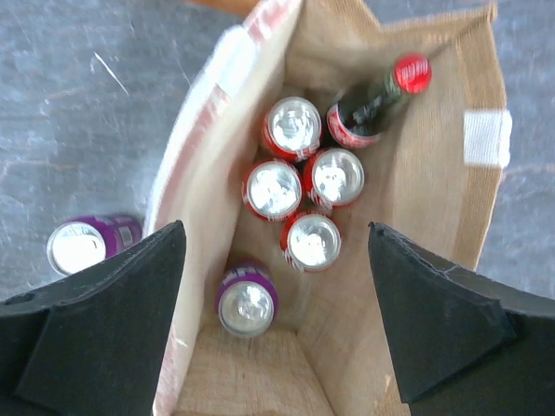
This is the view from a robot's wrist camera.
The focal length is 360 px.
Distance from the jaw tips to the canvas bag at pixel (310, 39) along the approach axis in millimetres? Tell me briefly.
That'd be 208 mm.
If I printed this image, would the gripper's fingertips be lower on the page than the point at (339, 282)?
No.
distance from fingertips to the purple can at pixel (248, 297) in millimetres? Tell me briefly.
Approximately 224 mm.
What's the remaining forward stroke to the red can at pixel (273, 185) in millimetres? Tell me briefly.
About 152 mm.
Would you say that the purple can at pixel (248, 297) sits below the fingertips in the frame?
Yes.
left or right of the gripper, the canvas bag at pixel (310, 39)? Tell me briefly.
That's right.
